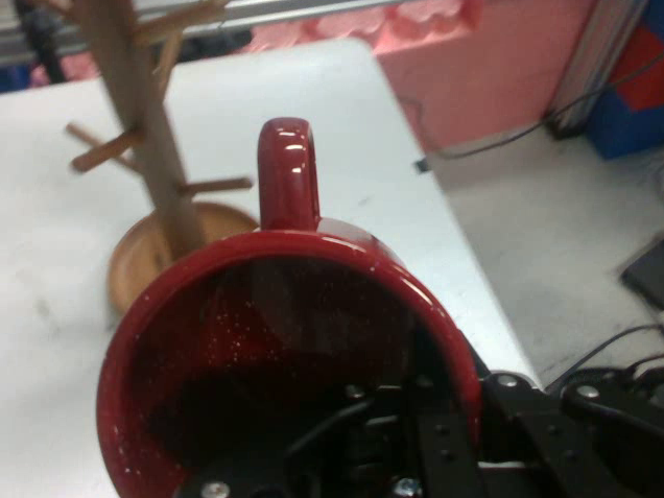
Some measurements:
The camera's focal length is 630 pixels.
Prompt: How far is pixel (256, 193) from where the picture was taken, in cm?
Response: 62.7

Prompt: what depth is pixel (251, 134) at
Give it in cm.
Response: 66.7

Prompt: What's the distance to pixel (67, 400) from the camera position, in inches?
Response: 20.0

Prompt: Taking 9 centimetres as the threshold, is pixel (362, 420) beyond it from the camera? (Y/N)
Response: Y

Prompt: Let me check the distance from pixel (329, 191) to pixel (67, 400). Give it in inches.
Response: 11.8

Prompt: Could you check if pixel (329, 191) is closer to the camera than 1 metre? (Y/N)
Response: Y

